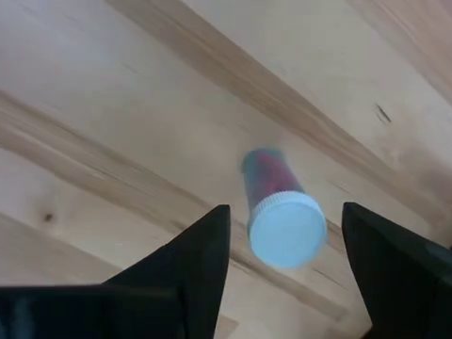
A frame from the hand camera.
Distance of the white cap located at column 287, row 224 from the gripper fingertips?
Approximately 1.8 cm.
